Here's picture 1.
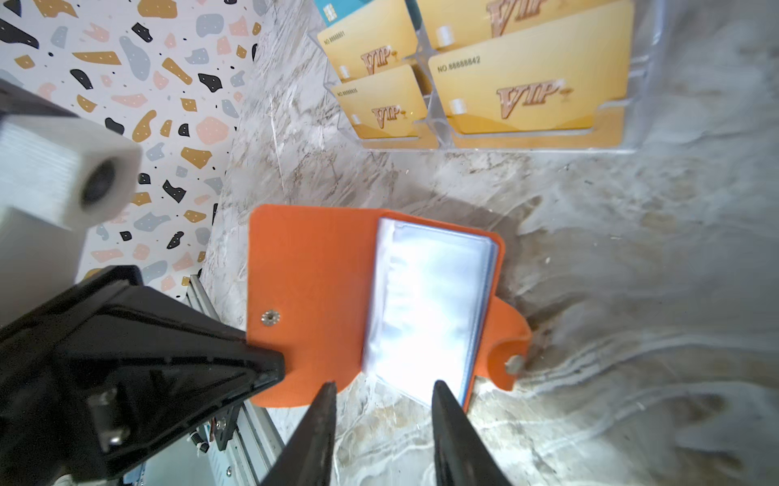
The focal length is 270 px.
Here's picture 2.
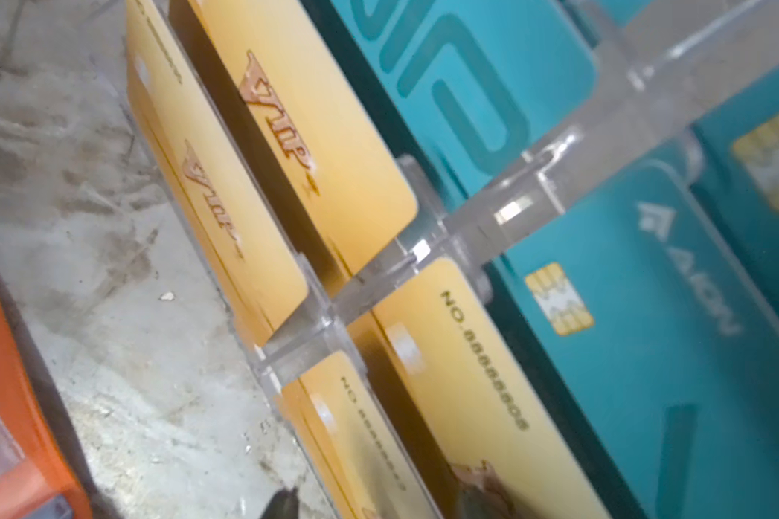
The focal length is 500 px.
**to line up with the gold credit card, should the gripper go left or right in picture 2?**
left

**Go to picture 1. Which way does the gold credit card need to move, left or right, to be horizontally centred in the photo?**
left

